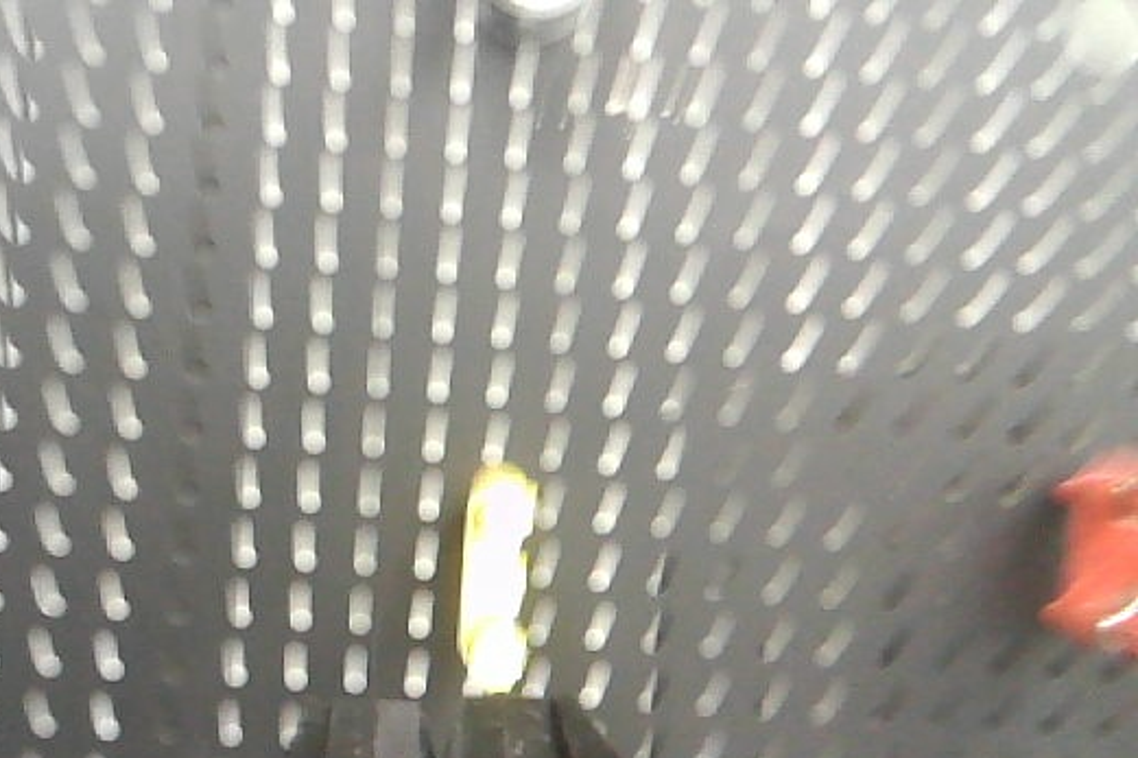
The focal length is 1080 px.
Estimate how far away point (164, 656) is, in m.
0.28
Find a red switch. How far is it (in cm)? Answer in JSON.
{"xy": [1097, 606], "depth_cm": 27.8}
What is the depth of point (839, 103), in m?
0.28
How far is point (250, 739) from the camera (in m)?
0.28
